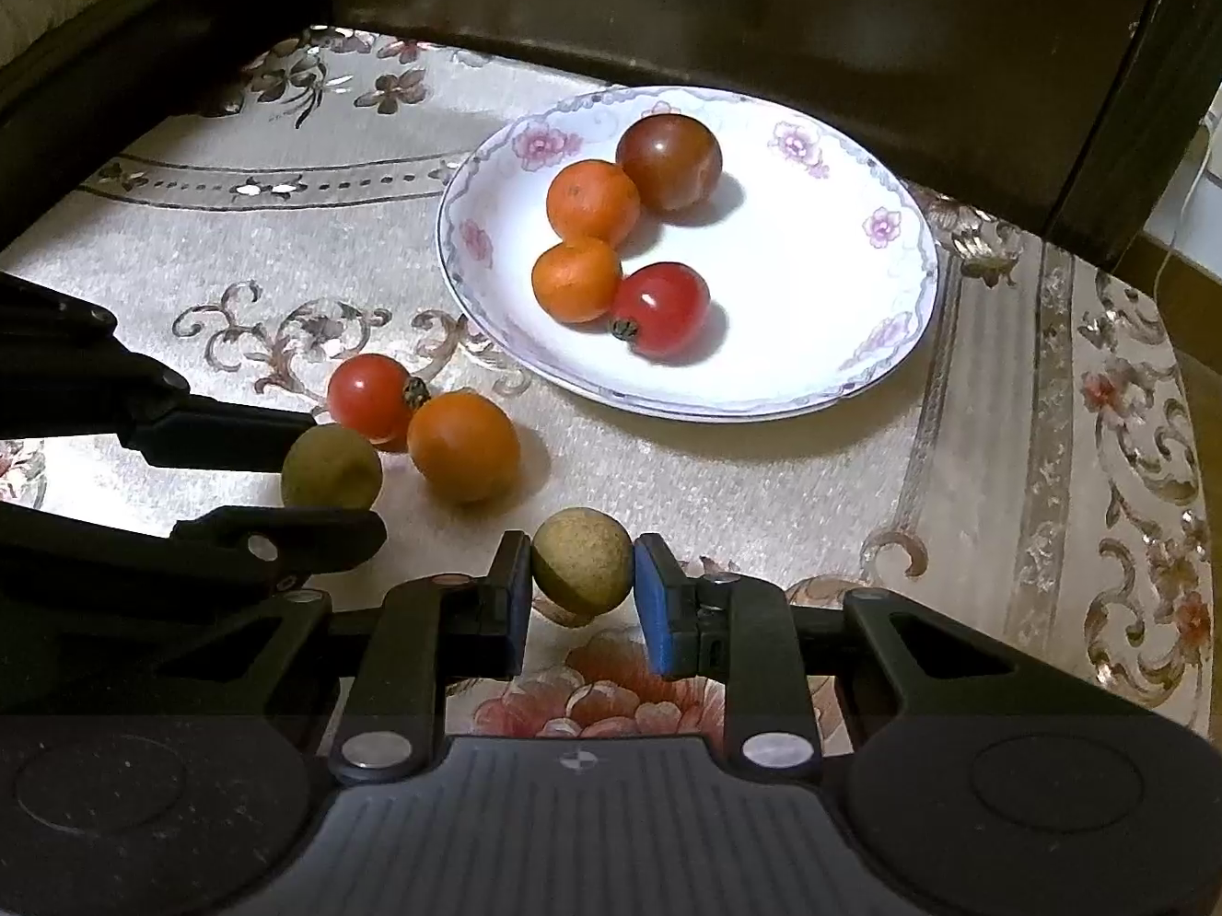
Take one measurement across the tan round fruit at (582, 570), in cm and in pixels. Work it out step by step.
Physical size ≈ 2.6 cm
Opposite edges: (582, 507), (582, 626)
Apparent size = 626 − 507 = 119 px
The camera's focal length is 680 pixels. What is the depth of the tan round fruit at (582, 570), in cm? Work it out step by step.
Distance from the camera = focal length × physical size / apparent size = 680 × 2.6 / 119 = 14.9 cm
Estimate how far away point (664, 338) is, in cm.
21.3
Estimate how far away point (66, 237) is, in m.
0.274
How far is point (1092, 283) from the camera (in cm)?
25.5
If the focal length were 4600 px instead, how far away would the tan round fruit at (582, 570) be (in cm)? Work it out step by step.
Distance from the camera = focal length × physical size / apparent size = 4600 × 2.6 / 119 = 100.5 cm
